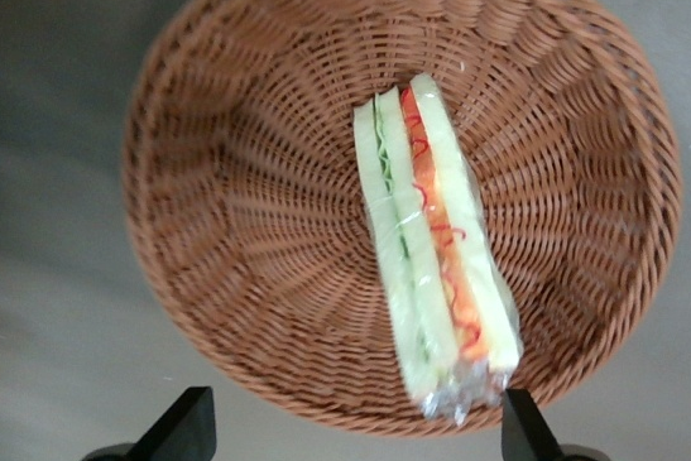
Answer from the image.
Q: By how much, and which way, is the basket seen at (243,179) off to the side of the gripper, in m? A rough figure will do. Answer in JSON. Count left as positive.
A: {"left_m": 0.08}
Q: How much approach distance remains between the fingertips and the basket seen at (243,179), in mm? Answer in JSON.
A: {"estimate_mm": 150}
